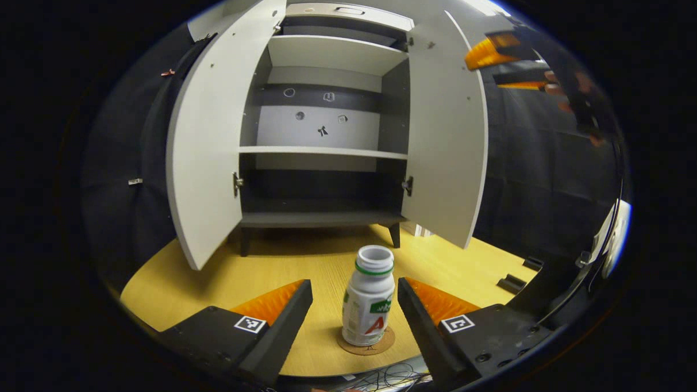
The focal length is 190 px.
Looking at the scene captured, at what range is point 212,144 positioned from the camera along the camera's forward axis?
240 mm

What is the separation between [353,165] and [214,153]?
0.533 meters

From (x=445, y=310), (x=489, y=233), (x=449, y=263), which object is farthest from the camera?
(x=489, y=233)

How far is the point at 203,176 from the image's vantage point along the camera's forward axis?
22.2 cm

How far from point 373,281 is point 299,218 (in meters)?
0.362

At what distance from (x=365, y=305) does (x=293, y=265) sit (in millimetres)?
322

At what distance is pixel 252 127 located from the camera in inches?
20.17

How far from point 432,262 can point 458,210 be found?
8.93 inches

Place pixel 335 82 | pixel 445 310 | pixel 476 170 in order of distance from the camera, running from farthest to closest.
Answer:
1. pixel 335 82
2. pixel 476 170
3. pixel 445 310

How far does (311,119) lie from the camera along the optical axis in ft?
2.098

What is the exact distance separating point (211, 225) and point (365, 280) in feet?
0.881

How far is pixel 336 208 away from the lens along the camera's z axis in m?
0.594

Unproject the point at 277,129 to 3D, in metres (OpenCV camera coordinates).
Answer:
(-0.270, -0.282, 0.615)

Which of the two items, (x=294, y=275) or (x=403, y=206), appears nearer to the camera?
(x=294, y=275)

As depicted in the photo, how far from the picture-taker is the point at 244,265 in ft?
1.275

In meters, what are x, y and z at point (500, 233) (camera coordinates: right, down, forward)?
(1.026, 0.289, 0.910)

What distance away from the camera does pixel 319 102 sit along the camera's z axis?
0.630 meters

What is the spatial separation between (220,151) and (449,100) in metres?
0.493

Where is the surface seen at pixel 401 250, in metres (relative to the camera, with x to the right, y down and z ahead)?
(0.162, 0.193, 0.529)

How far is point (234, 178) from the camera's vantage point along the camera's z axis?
35.5 cm

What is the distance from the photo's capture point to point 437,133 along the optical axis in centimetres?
37.0

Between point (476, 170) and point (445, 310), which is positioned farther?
point (476, 170)

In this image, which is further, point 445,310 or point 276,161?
point 276,161
